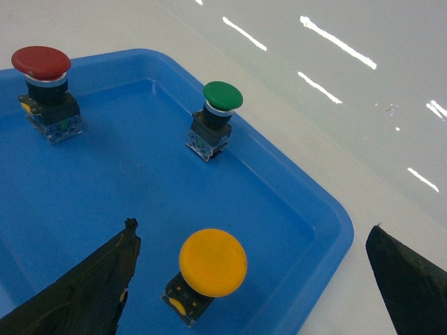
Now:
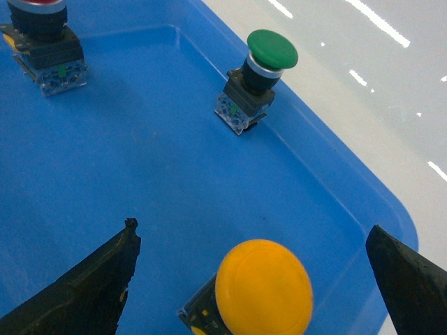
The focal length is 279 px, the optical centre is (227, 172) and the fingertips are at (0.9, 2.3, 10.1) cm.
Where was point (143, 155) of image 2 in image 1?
[130, 183]
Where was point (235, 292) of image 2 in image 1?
[191, 261]
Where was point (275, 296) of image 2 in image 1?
[219, 262]
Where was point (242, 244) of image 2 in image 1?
[197, 232]
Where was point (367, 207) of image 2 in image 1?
[314, 210]
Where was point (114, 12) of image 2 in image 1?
[102, 73]
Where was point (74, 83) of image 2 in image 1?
[73, 132]
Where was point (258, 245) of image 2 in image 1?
[208, 231]
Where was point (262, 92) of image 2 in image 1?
[220, 127]
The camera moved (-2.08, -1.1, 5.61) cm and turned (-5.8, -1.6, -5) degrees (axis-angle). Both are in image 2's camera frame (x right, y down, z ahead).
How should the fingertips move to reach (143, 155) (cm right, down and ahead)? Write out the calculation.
Match in image 1: (130, 183)
Lens distortion: small
With the camera's turn undone = (130, 183) rotated by (5.8, 1.6, 5) degrees = (139, 147)
Parallax in y = 147 - 155 = -8 px, too small to triangulate
Depth ≈ 19.9 cm
Right of the camera = (x - centre x) · depth / focal length = (143 - 227) · 19.9 / 279 = -6.0 cm
Down from the camera = (y - centre y) · depth / focal length = (155 - 172) · 19.9 / 279 = -1.2 cm
Offset = (right, down, depth) - fingertips = (-6.0, -1.2, 19.9) - (0.9, 2.3, 10.1) = (-6.9, -3.5, 9.8) cm
Between the fingers? no
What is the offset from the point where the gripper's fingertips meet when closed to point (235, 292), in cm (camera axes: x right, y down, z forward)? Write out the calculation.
Match in image 1: (191, 261)
Lens distortion: small
With the camera's turn undone = (191, 261) rotated by (5.8, 1.6, 5) degrees = (194, 228)
Parallax in y = 228 - 292 = -64 px
Pixels from centre = 228 - 172 = 56 px
Depth = (focal length · move down - pixels from centre · move ahead) / parallax = (279 · (-1.1) - 56 · 5.61) / (-64) = (-306.9 - 314.16) / (-64) = -621.06 / (-64) = 9.7 cm
Right of the camera = (x - centre x) · depth / focal length = (235 - 227) · 9.7 / 279 = 0.3 cm
Down from the camera = (y - centre y) · depth / focal length = (292 - 172) · 9.7 / 279 = 4.2 cm
Offset = (right, down, depth) - fingertips = (0.3, 4.2, 9.7) - (0.9, 2.3, 10.1) = (-0.6, 1.9, -0.4) cm
Between the fingers? maybe
